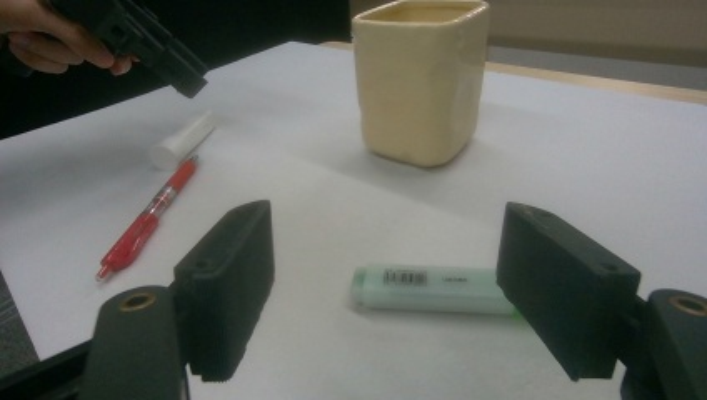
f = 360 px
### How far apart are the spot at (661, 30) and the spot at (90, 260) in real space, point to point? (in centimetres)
165.8

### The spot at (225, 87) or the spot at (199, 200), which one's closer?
spot at (199, 200)

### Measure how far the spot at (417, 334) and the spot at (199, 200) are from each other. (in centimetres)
20.3

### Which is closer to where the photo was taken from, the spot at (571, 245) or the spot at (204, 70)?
spot at (571, 245)

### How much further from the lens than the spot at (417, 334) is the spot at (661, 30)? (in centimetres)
102.2

